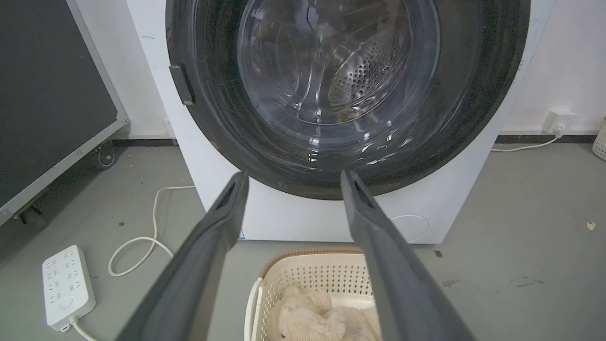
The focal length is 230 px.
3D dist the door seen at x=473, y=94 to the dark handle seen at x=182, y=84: 43.1 centimetres
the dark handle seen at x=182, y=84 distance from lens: 35.2 centimetres
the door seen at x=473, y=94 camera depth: 32.4 centimetres
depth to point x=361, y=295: 50.9 centimetres
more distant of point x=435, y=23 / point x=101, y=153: Point x=101, y=153
